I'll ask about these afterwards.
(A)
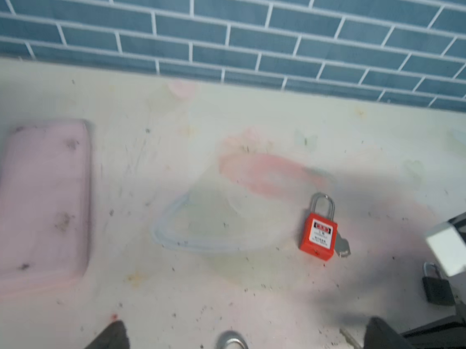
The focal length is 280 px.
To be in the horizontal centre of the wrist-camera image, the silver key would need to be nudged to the left.
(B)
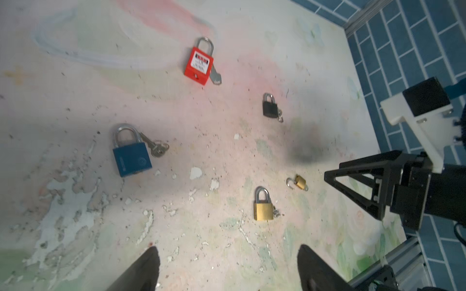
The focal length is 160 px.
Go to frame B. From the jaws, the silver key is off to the left as seen in the photo.
